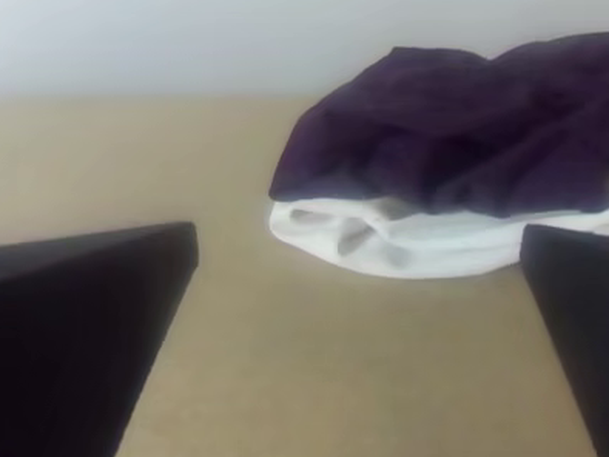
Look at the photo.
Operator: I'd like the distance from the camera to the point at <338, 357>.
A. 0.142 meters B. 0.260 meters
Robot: B
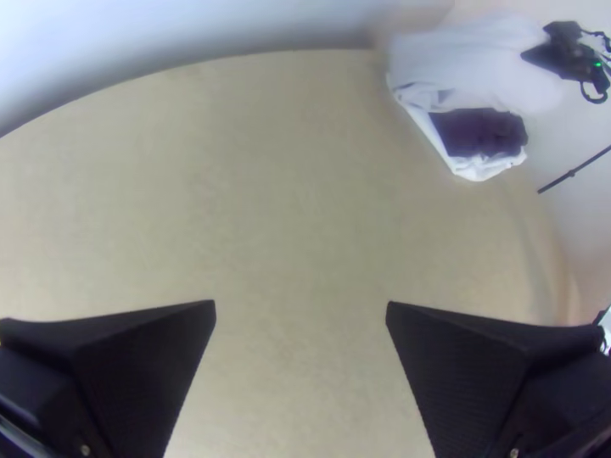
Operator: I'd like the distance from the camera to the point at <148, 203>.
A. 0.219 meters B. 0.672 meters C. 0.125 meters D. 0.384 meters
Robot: A
